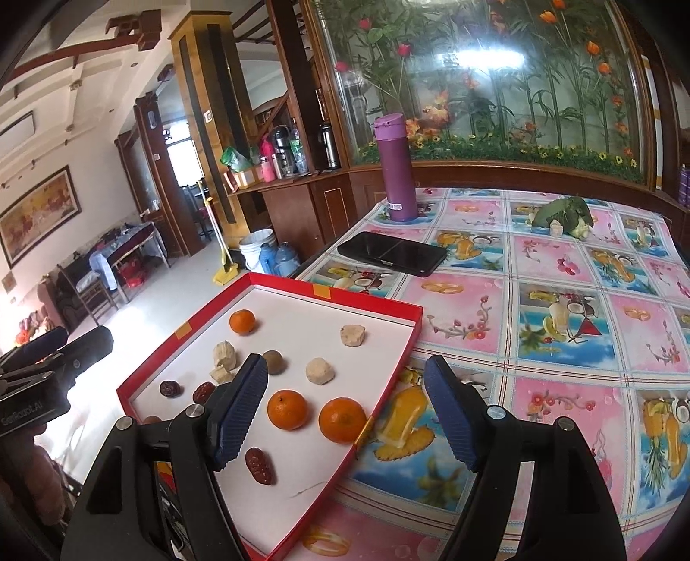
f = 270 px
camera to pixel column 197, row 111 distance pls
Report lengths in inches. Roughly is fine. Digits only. 62
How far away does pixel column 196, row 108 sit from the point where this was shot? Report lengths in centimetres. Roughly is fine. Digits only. 156
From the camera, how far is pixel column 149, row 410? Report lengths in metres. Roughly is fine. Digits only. 0.21
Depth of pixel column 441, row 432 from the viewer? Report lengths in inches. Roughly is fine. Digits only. 7
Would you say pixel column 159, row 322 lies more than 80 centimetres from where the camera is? Yes.
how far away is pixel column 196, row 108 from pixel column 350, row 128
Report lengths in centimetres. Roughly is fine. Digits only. 140
